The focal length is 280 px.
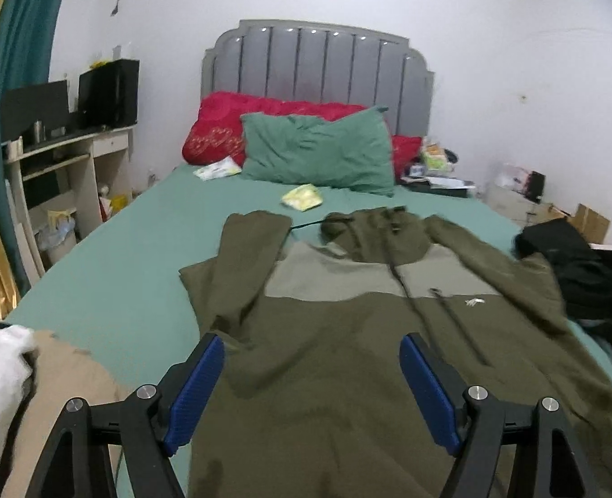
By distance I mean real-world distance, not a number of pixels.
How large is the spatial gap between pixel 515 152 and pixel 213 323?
2.48 metres

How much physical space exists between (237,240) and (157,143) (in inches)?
57.73

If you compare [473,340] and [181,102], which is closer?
[473,340]

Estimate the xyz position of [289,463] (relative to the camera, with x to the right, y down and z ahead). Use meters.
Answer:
(-0.014, 0.176, 0.179)

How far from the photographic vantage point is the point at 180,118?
147.4 cm

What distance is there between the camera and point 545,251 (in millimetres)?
482

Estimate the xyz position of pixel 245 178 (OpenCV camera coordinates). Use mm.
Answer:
(-239, -276, 1053)

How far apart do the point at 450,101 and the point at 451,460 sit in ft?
6.61

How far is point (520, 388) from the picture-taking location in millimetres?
237

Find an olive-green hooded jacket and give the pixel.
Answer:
[342,349]

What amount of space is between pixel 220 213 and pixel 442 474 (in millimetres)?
703

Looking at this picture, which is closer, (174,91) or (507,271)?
(507,271)

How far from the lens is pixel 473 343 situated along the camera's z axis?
0.32 metres

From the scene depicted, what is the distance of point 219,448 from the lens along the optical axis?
18.4 centimetres

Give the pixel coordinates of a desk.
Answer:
(59, 164)

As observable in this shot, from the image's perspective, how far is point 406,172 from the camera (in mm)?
1173

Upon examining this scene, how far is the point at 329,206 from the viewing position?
816mm

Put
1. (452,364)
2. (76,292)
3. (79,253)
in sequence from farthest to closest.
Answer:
(79,253) → (76,292) → (452,364)

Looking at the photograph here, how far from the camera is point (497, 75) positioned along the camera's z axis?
141.0cm
